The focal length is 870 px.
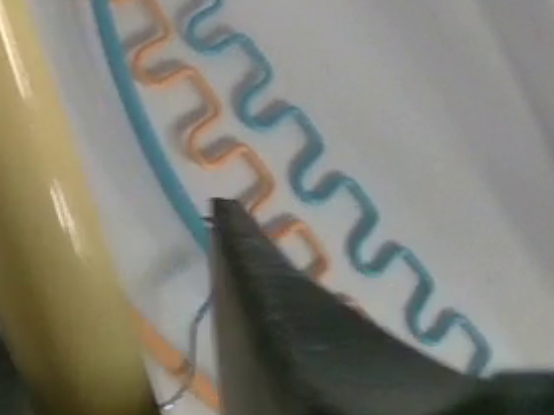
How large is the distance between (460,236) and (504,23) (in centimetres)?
16.4

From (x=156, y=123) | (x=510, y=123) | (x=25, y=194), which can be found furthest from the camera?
(x=510, y=123)

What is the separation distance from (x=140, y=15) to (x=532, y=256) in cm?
27.7

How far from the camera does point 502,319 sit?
515mm

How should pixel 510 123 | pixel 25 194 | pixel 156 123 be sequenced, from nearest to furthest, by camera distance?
pixel 25 194 < pixel 156 123 < pixel 510 123

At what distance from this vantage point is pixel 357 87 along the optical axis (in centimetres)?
49.9

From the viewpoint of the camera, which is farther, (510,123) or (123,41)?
(510,123)

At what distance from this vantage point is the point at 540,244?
55.0cm

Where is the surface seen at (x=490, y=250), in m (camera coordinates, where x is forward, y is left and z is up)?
(0.525, -0.120, -0.023)

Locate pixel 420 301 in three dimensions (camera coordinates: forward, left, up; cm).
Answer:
(48.0, -7.3, -4.8)

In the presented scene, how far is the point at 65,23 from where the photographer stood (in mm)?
404

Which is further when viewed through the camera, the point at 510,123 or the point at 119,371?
the point at 510,123

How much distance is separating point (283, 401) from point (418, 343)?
1.352ft

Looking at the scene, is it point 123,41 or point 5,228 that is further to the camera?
point 123,41

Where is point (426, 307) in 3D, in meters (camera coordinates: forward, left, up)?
(0.485, -0.077, -0.052)

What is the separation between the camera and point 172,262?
404 millimetres

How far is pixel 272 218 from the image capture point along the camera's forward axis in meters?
0.443

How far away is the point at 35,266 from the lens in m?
0.072

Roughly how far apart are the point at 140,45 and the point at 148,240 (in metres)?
0.099

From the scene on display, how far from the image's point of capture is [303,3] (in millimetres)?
493

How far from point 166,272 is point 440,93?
22.3 centimetres

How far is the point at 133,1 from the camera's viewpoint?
427 mm

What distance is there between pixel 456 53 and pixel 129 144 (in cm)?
24.2
